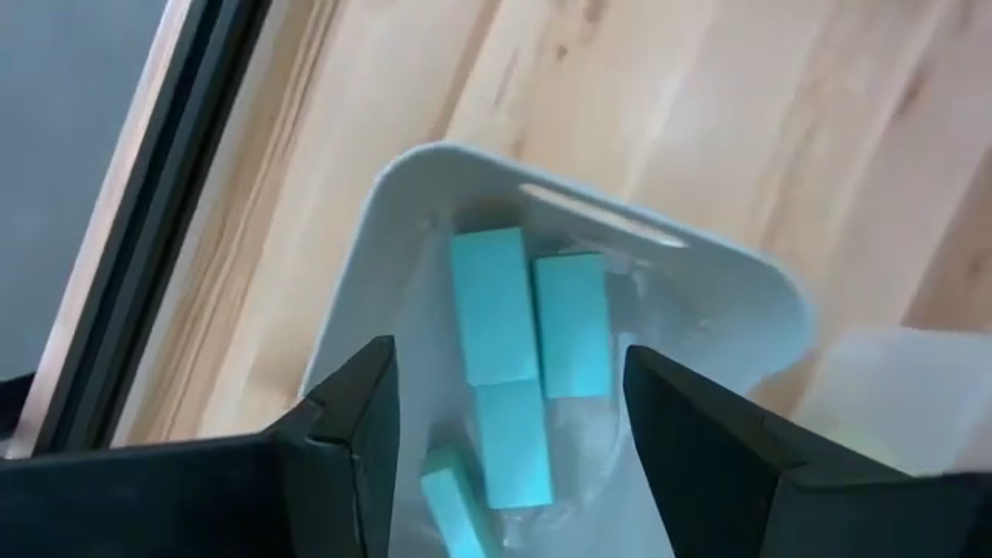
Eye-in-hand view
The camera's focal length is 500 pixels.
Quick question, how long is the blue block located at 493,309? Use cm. It's 6.0 centimetres long.
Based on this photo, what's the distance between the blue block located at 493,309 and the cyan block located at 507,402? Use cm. My estimate is 4.5 centimetres.
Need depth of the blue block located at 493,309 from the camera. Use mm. It's roughly 198 millimetres from the lens.
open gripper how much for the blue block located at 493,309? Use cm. 3.0 centimetres wide.
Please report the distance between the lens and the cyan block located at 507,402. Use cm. Roughly 21.5 centimetres.
